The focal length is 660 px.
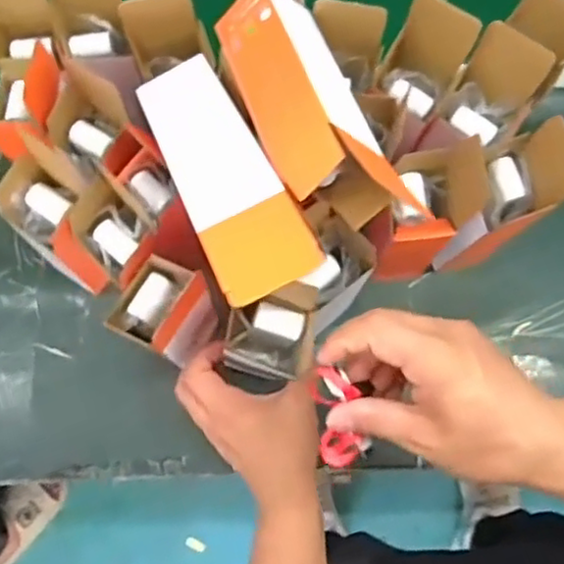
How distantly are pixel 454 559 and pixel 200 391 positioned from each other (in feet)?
0.917

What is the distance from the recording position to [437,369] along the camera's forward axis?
378 mm

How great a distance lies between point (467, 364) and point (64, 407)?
0.478 metres

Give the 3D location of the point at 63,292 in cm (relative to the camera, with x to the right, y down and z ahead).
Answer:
(-23.9, 1.0, 72.0)

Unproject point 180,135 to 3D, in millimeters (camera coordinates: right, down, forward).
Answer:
(-76, -110, 484)

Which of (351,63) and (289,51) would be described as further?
(351,63)

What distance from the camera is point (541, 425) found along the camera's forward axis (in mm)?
385

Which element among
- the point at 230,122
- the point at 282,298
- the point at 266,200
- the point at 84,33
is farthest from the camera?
the point at 84,33

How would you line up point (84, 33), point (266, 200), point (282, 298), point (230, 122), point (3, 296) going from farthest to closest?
point (3, 296) → point (84, 33) → point (282, 298) → point (230, 122) → point (266, 200)

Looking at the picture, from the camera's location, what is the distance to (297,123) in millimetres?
433

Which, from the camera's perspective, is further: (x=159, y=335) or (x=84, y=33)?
(x=84, y=33)

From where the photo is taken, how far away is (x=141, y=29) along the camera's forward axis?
554 millimetres

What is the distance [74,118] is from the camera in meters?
0.580

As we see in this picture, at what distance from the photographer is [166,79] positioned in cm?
51.8

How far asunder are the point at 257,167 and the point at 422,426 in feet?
0.634

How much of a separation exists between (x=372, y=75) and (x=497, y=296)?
0.289 metres

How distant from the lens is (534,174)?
21.94 inches

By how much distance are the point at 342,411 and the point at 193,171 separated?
189 mm

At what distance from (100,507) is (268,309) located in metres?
1.031

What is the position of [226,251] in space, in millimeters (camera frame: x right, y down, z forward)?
(-35, -20, 409)

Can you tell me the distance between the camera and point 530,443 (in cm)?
38.5

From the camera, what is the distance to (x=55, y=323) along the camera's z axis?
0.717 meters

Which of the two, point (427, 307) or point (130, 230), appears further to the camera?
point (427, 307)
